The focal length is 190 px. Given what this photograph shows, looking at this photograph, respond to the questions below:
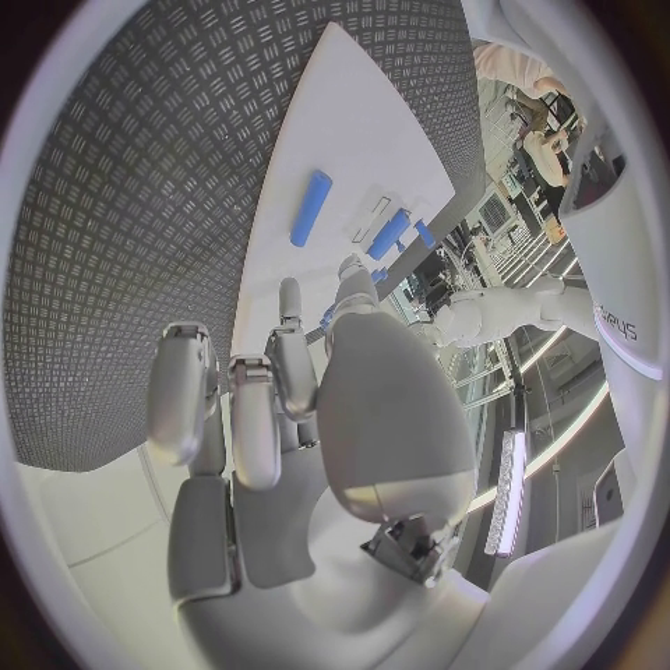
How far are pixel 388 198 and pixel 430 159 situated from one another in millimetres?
81

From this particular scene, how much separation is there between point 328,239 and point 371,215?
5.0 centimetres

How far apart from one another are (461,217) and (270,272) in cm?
64.2

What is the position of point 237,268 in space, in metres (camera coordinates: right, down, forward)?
(-0.078, -0.045, 0.146)

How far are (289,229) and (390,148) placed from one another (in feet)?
0.349

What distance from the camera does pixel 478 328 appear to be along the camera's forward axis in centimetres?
34.9

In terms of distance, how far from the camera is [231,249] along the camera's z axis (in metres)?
0.126

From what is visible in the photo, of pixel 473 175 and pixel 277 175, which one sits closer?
pixel 277 175

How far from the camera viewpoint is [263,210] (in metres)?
0.115

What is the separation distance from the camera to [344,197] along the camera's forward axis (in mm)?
151

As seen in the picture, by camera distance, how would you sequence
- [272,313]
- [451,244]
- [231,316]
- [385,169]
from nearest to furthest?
[385,169] < [231,316] < [272,313] < [451,244]

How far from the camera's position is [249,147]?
0.077 m

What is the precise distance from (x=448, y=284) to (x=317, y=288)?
1766mm

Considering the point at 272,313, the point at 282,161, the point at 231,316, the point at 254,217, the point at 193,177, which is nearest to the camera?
the point at 193,177

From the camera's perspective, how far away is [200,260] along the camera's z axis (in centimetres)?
11.2

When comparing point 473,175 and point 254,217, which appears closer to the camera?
point 254,217

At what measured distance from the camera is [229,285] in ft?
0.509

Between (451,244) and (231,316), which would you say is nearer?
(231,316)

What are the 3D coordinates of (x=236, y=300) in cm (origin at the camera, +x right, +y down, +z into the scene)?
(-9.5, -2.7, 17.8)

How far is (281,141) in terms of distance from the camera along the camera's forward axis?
3.27 inches

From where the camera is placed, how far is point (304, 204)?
11.9 centimetres

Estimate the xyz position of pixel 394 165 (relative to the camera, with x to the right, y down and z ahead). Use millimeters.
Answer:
(64, -132, 148)
